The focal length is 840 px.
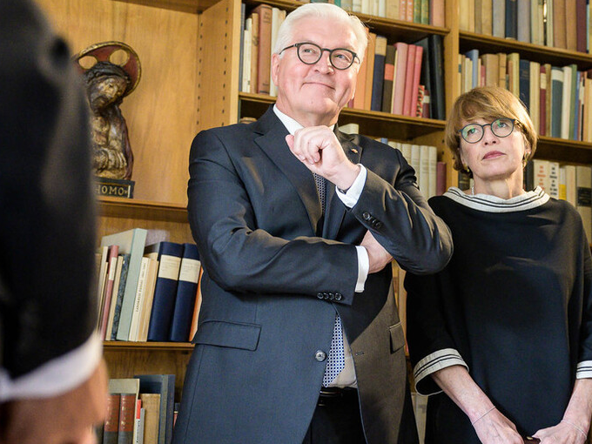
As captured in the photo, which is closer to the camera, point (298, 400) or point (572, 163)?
point (298, 400)

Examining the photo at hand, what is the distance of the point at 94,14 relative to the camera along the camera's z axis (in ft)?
9.58

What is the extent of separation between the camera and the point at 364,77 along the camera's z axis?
3.08 metres

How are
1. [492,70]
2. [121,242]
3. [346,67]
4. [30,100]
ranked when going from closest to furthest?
[30,100]
[346,67]
[121,242]
[492,70]

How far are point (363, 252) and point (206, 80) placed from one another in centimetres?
141

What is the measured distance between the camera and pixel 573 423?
209 centimetres

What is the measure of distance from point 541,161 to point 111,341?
188cm

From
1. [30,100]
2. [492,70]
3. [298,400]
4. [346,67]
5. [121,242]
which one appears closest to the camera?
[30,100]

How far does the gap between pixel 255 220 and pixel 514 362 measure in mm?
769

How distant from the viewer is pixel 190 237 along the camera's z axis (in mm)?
2951

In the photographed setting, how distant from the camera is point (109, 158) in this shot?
8.84 feet

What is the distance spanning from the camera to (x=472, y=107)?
2.35 m

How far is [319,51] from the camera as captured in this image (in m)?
2.02

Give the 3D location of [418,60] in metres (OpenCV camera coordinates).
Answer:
(0.46, -0.60, 3.19)

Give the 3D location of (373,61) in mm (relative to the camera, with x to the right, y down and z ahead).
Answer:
(282, -589, 3112)

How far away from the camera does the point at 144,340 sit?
2.59 metres

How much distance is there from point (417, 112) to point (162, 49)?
38.1 inches

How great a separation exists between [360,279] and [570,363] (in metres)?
0.74

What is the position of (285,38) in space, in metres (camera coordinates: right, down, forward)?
(-0.03, -0.45, 2.09)

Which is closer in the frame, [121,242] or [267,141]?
[267,141]

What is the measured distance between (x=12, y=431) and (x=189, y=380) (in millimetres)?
1204

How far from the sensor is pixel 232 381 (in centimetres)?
175

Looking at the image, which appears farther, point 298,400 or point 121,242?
point 121,242
